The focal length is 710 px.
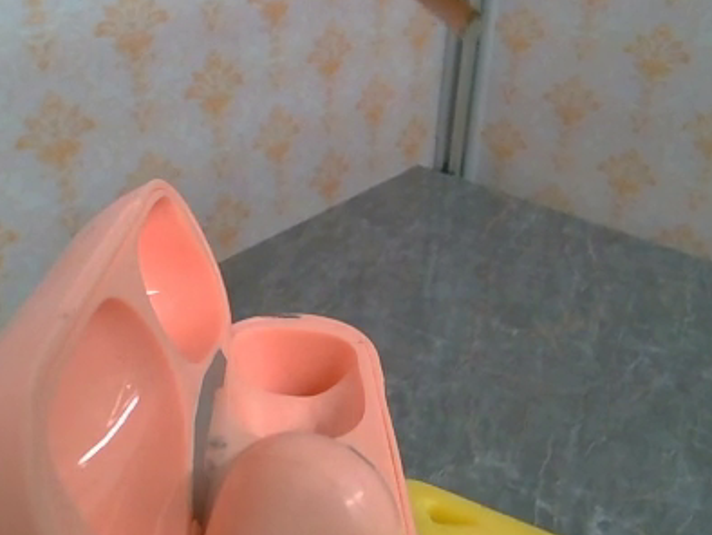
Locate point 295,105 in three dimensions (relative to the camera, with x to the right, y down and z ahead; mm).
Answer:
(-56, -148, 647)

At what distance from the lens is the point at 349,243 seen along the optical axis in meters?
0.68

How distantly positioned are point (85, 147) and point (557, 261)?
1.381 ft

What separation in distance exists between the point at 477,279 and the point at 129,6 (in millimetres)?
361

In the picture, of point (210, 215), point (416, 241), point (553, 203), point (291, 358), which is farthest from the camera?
point (553, 203)

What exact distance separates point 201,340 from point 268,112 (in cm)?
56.0

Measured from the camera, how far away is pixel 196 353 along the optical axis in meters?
0.08

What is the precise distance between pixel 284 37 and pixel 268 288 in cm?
21.7

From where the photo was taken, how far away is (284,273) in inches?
24.61

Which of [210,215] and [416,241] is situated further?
[416,241]

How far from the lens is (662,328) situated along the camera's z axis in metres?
0.58

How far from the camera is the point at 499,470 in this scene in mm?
445

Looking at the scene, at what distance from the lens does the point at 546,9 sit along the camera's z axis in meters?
0.74

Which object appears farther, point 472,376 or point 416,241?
point 416,241

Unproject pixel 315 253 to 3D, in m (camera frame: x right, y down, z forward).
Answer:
(-0.039, -0.013, 0.659)

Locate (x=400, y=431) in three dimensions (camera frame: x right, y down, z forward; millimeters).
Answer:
(28, 106, 468)

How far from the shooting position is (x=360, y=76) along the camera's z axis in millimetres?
708

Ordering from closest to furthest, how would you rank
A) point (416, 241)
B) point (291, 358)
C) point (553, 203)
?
1. point (291, 358)
2. point (416, 241)
3. point (553, 203)

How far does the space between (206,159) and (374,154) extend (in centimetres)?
23.9

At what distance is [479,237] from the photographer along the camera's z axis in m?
0.70

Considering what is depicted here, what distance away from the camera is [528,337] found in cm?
56.3

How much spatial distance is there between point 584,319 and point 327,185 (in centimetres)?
28.1

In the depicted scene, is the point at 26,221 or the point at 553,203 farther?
the point at 553,203
